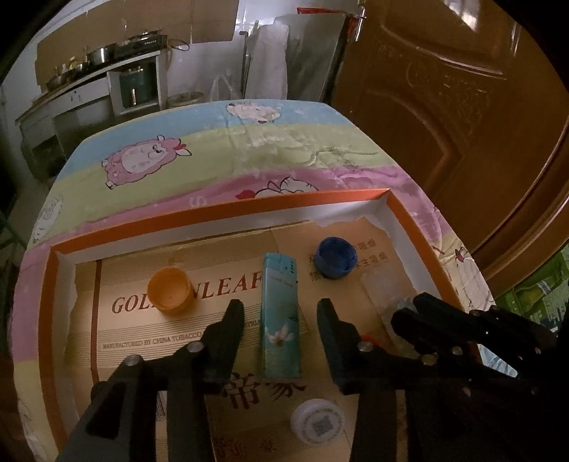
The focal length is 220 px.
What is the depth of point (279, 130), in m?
0.283
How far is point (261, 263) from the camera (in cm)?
15.3
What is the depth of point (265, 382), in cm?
10.8
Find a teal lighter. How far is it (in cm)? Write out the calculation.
Location: (281, 320)
Edges: (260, 316), (298, 315)
Size in the image = sqrt((298 - 260)**2 + (316 - 315)**2) = 38 px
Physical size ~ 2.2 cm
Distance = focal length * physical size / size in the image = 220 * 2.2 / 38 = 12.7 cm
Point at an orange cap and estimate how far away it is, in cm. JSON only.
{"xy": [171, 290], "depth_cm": 12.4}
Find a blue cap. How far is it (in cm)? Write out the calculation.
Location: (336, 258)
Edges: (319, 243), (349, 273)
Size in the image = sqrt((349 - 319)**2 + (273 - 243)**2) = 42 px
Physical size ~ 3.0 cm
Distance = focal length * physical size / size in the image = 220 * 3.0 / 42 = 15.7 cm
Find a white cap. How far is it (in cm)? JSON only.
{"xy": [317, 421], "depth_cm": 8.9}
